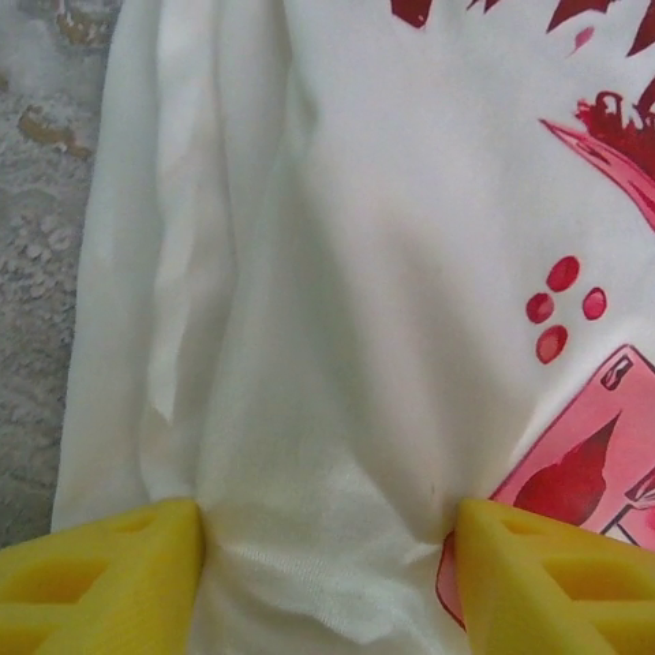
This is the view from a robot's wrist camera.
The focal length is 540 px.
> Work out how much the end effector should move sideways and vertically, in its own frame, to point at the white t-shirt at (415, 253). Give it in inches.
right by 0.6 in, up by 1.8 in
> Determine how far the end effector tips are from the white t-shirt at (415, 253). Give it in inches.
2.0 in
